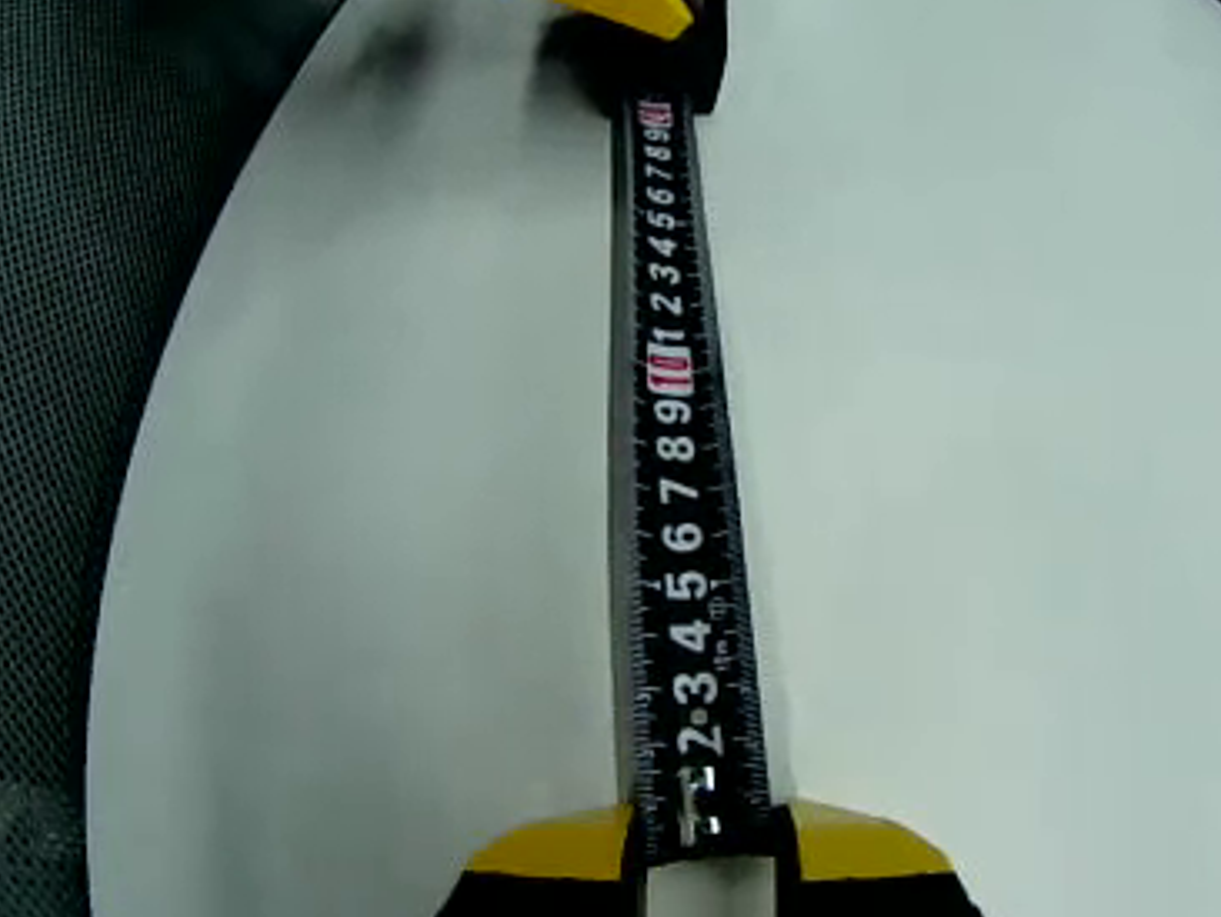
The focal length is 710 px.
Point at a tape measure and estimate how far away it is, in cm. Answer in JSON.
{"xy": [702, 775], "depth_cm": 11.7}
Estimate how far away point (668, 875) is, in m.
0.119
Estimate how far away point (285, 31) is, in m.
0.258
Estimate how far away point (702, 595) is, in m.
0.133
